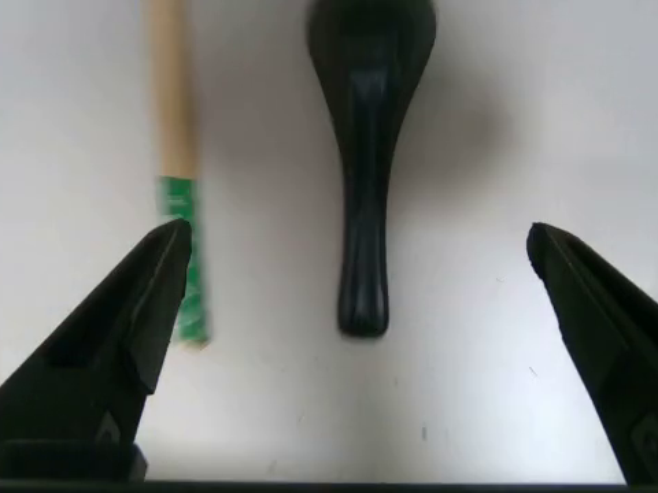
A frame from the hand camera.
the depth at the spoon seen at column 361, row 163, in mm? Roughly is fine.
162

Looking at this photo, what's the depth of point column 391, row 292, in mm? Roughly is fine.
198

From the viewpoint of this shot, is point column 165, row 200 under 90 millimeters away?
No

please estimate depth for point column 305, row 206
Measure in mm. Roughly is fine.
195

